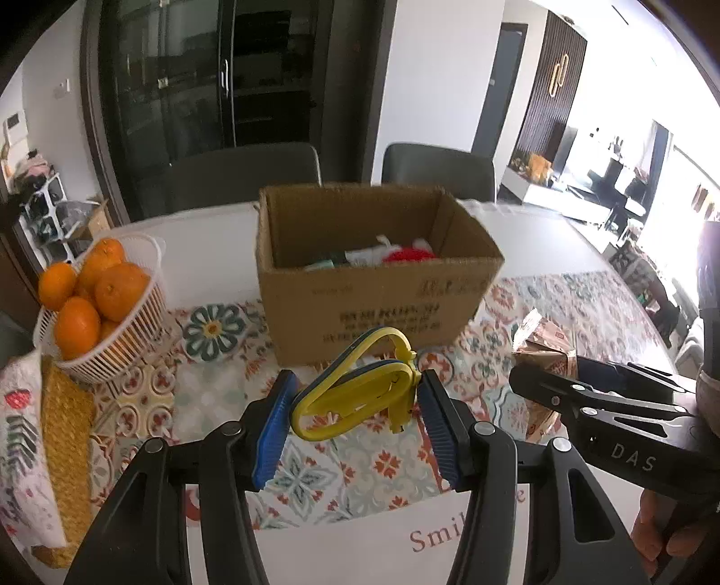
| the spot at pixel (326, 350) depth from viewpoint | 11.9 inches |
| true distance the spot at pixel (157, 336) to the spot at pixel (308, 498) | 11.5 inches |
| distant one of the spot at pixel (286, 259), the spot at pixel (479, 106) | the spot at pixel (479, 106) |
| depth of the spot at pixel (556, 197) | 86.1 inches |
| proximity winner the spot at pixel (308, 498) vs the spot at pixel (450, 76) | the spot at pixel (308, 498) |
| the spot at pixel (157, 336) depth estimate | 12.4 inches |
